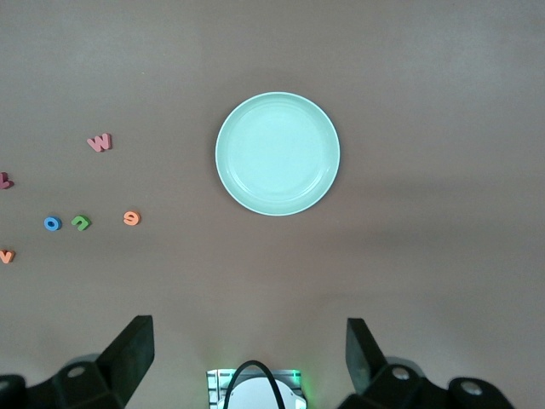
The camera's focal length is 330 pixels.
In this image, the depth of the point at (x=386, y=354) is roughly 26 in.
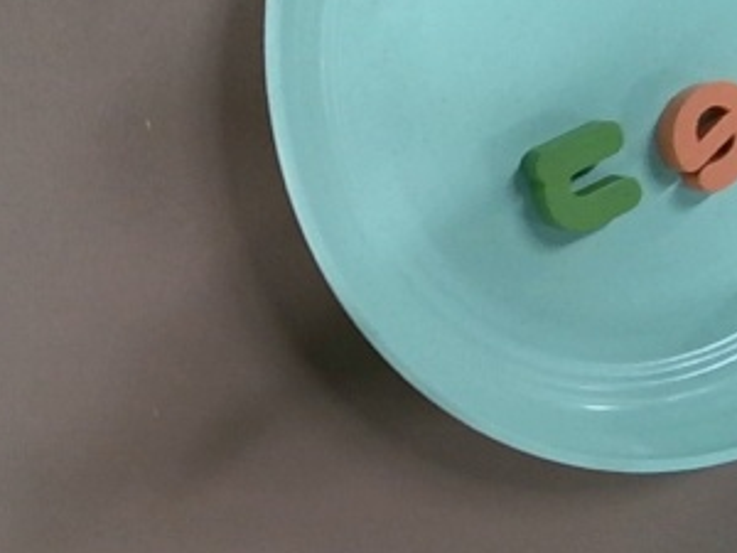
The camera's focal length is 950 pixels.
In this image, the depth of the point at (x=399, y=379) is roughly 10 in.
